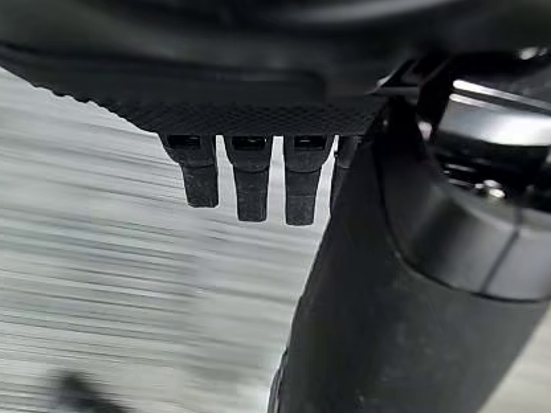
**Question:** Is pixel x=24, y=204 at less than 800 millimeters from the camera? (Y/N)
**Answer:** Y

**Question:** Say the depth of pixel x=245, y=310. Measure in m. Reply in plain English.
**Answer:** Pixel x=245, y=310 has a depth from the camera of 0.576 meters.

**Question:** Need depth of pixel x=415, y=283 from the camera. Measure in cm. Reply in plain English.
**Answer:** From the viewpoint of this photo, pixel x=415, y=283 is 6.0 centimeters away.

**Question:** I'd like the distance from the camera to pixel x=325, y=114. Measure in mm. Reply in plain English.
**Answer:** Pixel x=325, y=114 has a depth from the camera of 81 millimeters.

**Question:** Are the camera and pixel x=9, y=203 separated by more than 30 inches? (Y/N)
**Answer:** N

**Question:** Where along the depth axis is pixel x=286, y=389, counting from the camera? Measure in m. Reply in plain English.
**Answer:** Measured from the camera, pixel x=286, y=389 is 0.093 meters away.

